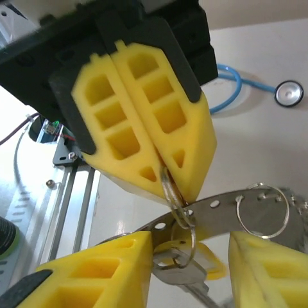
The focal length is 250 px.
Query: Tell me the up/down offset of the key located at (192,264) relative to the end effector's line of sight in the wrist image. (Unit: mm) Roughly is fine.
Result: Down: 11 mm
